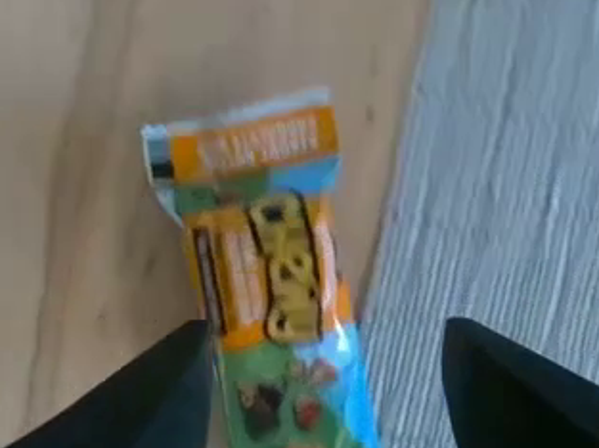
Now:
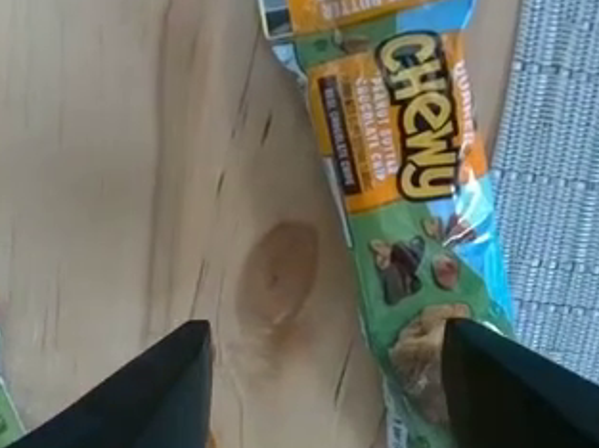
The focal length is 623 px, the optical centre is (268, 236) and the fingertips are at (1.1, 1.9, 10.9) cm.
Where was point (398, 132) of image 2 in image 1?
[265, 281]
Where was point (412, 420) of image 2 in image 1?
out of view
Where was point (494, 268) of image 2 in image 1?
[357, 412]
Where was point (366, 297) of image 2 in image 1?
[232, 432]
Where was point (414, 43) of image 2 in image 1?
[281, 202]
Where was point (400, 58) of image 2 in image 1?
[268, 214]
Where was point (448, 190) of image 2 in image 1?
[311, 335]
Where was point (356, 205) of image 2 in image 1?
[224, 345]
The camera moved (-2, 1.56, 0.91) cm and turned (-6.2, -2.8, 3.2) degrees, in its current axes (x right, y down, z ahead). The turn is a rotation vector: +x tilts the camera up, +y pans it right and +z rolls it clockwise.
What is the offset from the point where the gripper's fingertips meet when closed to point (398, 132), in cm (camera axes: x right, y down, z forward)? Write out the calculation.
Match in image 1: (265, 281)
Lens distortion: small
Corrected for the turn = (265, 281) rotated by (6.2, 2.8, -3.2) degrees = (296, 213)
Disparity in x = 296 - 398 = -102 px
Pixels from centre = 296 - 268 = 28 px
Depth = (focal length * move right - pixels from centre * move ahead) / disparity = (623 * (-2) - 28 * 0.91) / (-102) = (-1246 - 25.48) / (-102) = -1271.48 / (-102) = 12.5 cm
Right of the camera = (x - centre x) * depth / focal length = (398 - 268) * 12.5 / 623 = 2.6 cm
Down from the camera = (y - centre y) * depth / focal length = (132 - 236) * 12.5 / 623 = -2.1 cm
Offset = (right, down, depth) - fingertips = (2.6, -2.1, 12.5) - (1.1, 1.9, 10.9) = (1.5, -4.0, 1.6) cm
Would the fingertips close on that exact spot? no
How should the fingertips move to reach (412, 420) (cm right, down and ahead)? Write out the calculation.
Match in image 1: out of view, so can't triangulate
Depth: about 14.1 cm
Right of the camera = (x - centre x) * depth / focal length = (412 - 268) * 14.1 / 623 = 3.3 cm
Down from the camera = (y - centre y) * depth / focal length = (420 - 236) * 14.1 / 623 = 4.2 cm
Offset = (right, down, depth) - fingertips = (3.3, 4.2, 14.1) - (1.1, 1.9, 10.9) = (2.2, 2.3, 3.2) cm
Would the fingertips close on that exact spot? no
